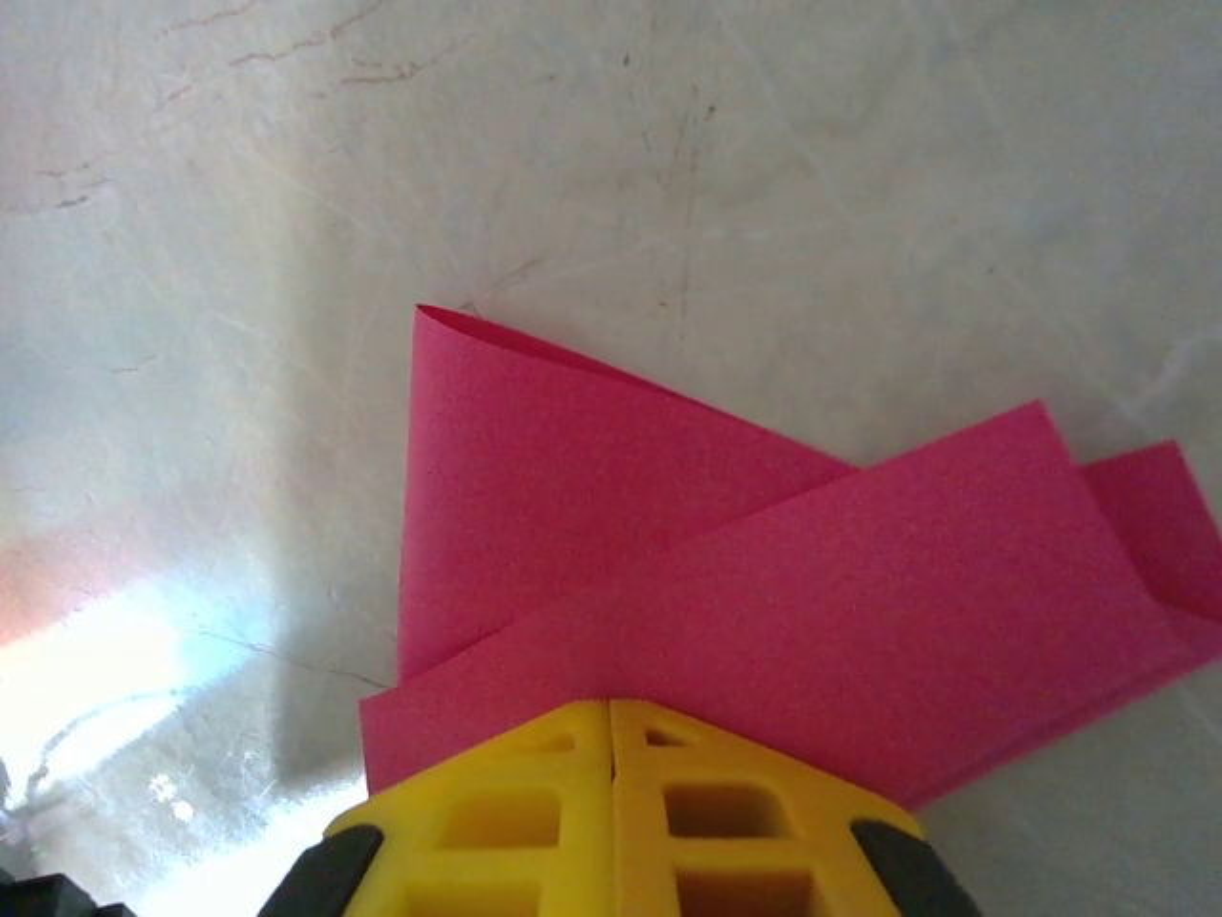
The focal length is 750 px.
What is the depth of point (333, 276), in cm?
9.1
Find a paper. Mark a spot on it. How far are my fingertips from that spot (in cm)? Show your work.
Where the fingertips would meet: pixel (614, 744), depth ≈ 9.3 cm
Paper: pixel (905, 621), depth ≈ 6.4 cm
Forward = object depth − fingertip depth = 6.4 − 9.3 = -2.9 cm
Right of the fingertips ≈ 2.5 cm
Down from the fingertips ≈ -2.1 cm
Distance = √(forward² + right² + down²) = √((-2.9)² + 2.5² + (-2.1)²) = 4.4 cm
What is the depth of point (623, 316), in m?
0.072
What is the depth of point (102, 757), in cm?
21.6
